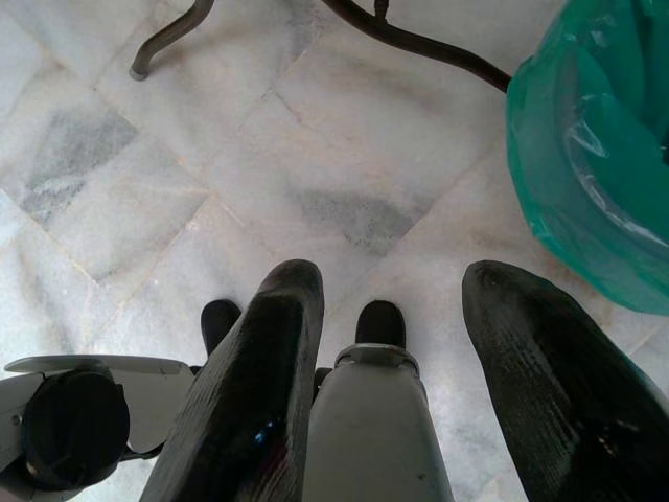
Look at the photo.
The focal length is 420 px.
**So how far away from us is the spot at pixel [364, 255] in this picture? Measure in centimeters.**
It's 63.2 cm away.

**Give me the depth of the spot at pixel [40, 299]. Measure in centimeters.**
About 72.3 cm.

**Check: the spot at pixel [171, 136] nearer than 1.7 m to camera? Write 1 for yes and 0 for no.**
1

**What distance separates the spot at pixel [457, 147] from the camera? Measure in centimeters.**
Somewhere near 61.8 cm.

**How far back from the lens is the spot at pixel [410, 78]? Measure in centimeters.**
About 63.6 cm.

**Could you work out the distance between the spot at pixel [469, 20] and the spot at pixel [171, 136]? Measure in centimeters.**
Around 50.2 cm.

